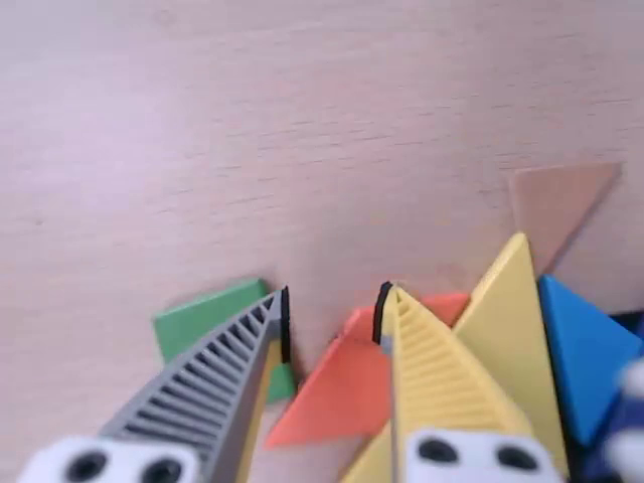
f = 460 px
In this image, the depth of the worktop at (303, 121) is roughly 143 millimeters.
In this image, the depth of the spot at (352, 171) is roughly 140 millimeters.
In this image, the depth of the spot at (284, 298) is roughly 123 millimeters.
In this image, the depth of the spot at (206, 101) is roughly 144 millimeters.
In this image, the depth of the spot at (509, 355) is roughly 134 millimeters.
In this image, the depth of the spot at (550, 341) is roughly 135 millimeters.
